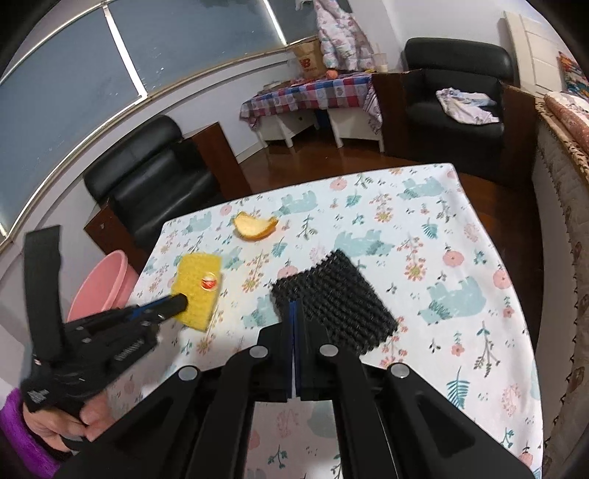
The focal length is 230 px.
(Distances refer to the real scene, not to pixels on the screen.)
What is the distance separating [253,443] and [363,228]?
24.2 cm

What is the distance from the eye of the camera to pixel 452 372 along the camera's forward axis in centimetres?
11.9

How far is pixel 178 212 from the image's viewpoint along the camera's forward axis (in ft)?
3.486

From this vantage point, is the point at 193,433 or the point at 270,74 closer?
the point at 193,433

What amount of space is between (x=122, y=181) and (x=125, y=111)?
1.860 ft

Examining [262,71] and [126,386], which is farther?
[262,71]

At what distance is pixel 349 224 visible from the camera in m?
0.262

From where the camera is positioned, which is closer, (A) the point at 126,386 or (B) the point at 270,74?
(A) the point at 126,386

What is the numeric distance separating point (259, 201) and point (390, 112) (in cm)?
113.1

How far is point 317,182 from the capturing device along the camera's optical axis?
0.325 m

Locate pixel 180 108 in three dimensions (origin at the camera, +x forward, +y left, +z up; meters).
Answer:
(1.418, 0.926, 1.158)

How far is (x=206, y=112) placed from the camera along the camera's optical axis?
1.595 metres

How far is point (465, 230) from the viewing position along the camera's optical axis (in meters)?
0.192

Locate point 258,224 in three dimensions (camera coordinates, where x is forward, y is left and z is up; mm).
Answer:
(303, 47, 34)

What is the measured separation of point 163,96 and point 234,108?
27.44 inches

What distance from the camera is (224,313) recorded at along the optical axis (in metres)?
0.233

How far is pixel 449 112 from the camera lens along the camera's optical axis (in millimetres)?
757

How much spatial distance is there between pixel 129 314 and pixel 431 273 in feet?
0.930

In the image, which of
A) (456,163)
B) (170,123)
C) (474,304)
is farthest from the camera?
(170,123)

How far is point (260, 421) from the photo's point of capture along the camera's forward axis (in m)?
0.141

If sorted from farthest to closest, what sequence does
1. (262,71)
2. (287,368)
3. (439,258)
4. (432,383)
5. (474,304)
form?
(262,71)
(439,258)
(474,304)
(432,383)
(287,368)

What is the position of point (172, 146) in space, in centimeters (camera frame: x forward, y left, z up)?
(126.0, 81.9, 70.4)

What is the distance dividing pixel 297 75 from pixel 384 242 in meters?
2.019
